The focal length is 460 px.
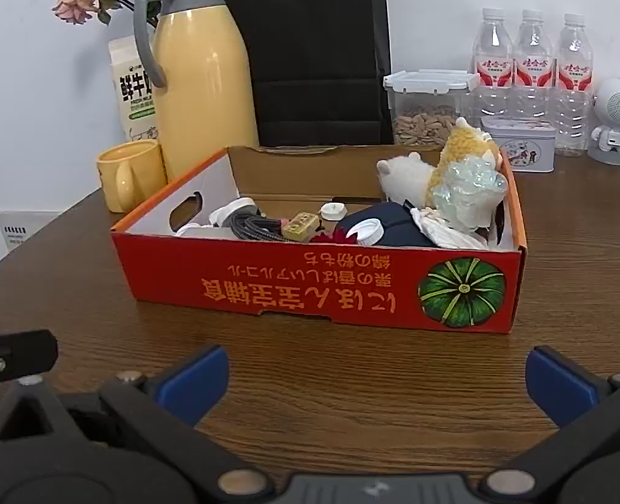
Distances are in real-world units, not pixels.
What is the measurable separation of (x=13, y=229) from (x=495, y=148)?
138.8 cm

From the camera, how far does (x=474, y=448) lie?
22.9 centimetres

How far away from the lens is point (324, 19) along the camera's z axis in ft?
1.93

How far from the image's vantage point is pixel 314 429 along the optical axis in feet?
0.85

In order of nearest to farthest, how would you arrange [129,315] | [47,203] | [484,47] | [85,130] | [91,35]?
[129,315] < [484,47] < [91,35] < [85,130] < [47,203]

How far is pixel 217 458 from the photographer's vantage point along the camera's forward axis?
0.211 feet

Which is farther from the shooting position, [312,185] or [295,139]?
[295,139]

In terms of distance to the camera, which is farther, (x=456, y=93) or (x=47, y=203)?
(x=47, y=203)

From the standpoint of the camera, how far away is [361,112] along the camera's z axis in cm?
63.4

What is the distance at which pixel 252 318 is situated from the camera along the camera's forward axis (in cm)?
36.2

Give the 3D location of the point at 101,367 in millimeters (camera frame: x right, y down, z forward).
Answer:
(-167, 90, 328)

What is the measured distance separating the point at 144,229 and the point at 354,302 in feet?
0.71

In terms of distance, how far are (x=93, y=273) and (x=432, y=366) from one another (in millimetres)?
367

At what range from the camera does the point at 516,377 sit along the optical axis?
269mm

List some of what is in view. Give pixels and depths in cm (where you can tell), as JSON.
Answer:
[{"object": "crinkled clear wrapper", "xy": [470, 190]}, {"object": "coiled cable", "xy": [252, 224]}, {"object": "red cardboard box", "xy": [317, 283], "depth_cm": 32.7}]

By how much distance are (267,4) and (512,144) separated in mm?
412

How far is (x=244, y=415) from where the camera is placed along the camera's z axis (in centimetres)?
27.6

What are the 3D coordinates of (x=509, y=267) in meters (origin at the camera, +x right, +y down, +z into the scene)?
(0.128, 0.011, 0.275)
